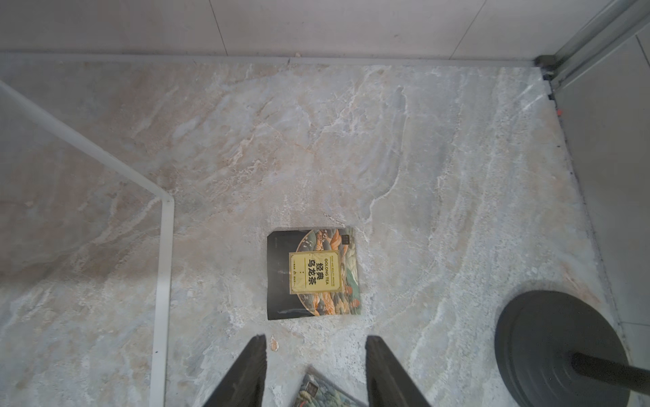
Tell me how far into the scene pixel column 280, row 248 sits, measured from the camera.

Roughly 23.5 centimeters

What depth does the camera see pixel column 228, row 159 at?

Roughly 26.1 centimeters

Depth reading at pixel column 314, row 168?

Roughly 26.1 centimeters

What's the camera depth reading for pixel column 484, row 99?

Roughly 29.3 centimeters

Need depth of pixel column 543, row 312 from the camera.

Roughly 21.4 centimeters

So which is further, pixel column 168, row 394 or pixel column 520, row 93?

Pixel column 520, row 93

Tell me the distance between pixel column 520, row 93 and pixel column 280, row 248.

Roughly 35.9 centimeters

